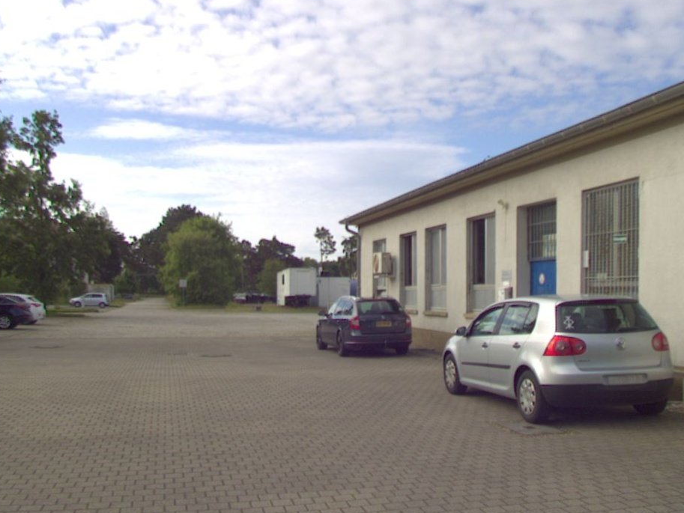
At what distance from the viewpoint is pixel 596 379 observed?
824cm

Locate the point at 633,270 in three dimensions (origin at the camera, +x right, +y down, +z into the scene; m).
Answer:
(4.50, 0.22, 11.68)

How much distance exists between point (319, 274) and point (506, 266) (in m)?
60.4

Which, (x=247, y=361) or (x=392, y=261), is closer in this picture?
(x=247, y=361)

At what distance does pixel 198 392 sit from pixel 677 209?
7.53 m

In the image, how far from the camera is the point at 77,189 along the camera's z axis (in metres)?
52.2

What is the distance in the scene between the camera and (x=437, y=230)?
65.8 ft

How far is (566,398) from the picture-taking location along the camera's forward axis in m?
8.34

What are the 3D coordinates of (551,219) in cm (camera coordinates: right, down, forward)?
(403, -69, 1457)

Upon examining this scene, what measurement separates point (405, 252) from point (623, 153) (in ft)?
37.8

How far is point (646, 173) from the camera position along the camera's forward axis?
1140 centimetres

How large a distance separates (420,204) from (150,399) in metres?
11.6

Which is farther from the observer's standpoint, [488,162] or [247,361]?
[247,361]

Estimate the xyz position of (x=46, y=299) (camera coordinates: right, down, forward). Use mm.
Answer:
(-20318, 2889, 50835)

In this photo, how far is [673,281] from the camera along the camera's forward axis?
10759mm

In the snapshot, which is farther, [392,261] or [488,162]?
[392,261]

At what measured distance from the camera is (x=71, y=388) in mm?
12075

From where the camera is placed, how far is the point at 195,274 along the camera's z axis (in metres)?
79.3

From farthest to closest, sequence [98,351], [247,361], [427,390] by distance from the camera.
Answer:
[98,351]
[247,361]
[427,390]

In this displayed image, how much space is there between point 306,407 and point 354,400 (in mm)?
921

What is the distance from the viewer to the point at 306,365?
687 inches

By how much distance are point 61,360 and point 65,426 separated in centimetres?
1097

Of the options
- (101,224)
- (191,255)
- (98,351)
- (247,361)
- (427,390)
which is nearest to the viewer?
(427,390)
